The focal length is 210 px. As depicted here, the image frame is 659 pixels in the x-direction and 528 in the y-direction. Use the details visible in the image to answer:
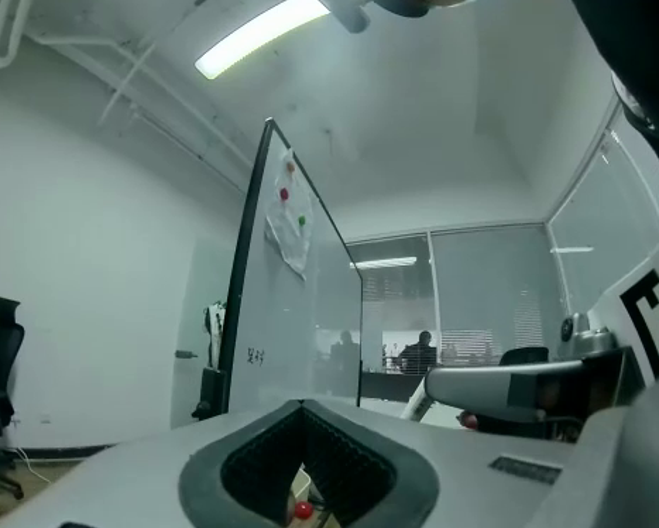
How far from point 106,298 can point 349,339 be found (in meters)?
1.870

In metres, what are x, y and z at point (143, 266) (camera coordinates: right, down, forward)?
(-1.655, -0.035, 1.499)

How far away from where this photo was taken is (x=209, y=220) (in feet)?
7.621

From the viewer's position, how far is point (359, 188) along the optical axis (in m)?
2.574

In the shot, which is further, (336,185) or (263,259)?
(336,185)

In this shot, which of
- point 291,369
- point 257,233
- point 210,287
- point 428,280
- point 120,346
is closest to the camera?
point 257,233

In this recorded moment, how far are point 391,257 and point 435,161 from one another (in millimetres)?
1310

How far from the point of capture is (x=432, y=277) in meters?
1.955

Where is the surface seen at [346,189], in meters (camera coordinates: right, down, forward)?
(0.217, -0.921, 2.634)

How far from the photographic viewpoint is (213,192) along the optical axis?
2428 mm

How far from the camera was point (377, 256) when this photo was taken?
2211 mm

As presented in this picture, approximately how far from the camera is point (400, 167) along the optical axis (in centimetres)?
248.1

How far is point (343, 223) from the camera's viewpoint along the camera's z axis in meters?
2.475

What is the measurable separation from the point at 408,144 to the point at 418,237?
1.236 meters

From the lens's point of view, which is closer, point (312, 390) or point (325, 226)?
point (312, 390)

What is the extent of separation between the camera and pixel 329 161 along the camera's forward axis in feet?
8.999

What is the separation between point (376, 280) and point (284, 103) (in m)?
2.089
